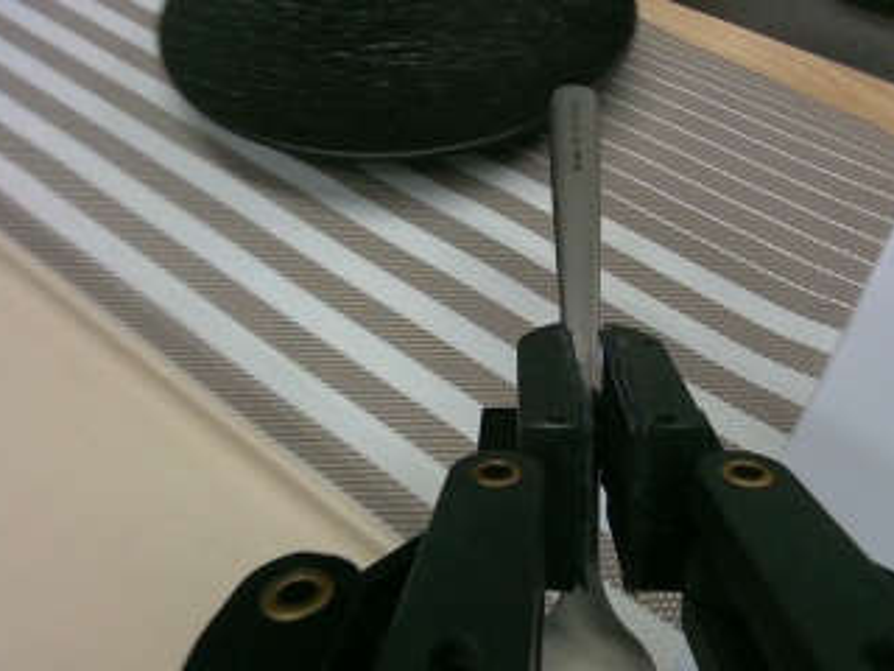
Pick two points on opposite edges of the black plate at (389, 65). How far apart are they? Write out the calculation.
Real span: about 17.0 cm
Opposite edges: (171, 79), (599, 79)
Span in pixels = 599 - 171 = 428 px
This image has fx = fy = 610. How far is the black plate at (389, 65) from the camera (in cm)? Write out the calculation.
Depth = focal length * real span / span in pixels = 610 * 17.0 / 428 = 24.2 cm
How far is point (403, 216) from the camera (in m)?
0.23
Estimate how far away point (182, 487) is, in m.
0.17
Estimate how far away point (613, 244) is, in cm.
22.5
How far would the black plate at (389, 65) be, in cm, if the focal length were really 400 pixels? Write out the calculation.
Depth = focal length * real span / span in pixels = 400 * 17.0 / 428 = 15.9 cm
